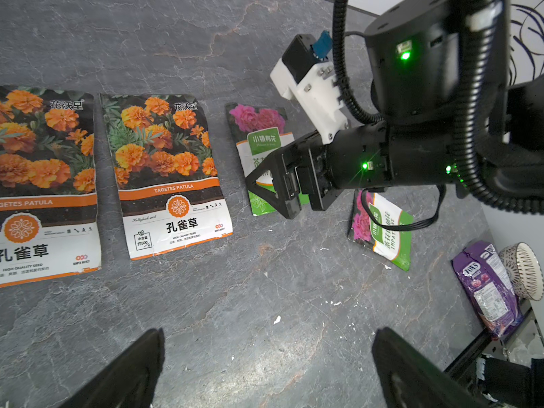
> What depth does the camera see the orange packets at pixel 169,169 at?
26.0 cm.
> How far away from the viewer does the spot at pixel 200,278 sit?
25.3 cm.
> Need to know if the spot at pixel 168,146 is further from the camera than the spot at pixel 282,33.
Nope.
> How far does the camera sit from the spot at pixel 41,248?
19.5 cm.
